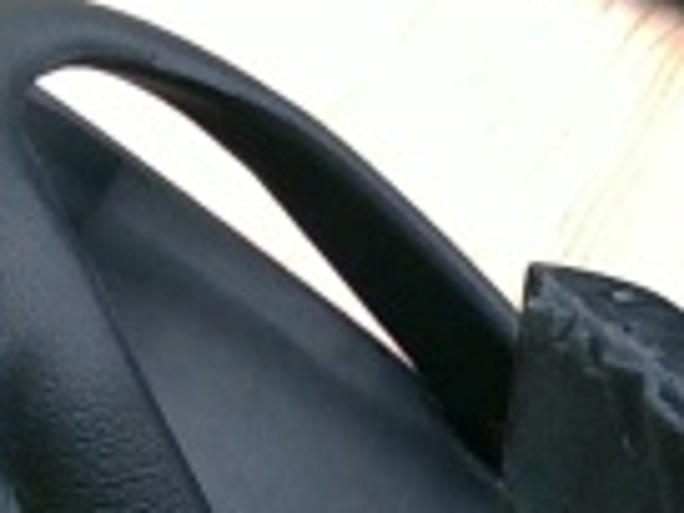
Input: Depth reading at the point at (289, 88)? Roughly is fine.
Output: about 247 millimeters
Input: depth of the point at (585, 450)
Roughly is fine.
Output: about 96 millimeters
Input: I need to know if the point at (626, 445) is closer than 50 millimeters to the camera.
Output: no
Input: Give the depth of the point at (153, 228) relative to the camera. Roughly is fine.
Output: about 182 millimeters
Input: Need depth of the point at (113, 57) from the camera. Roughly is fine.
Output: about 152 millimeters
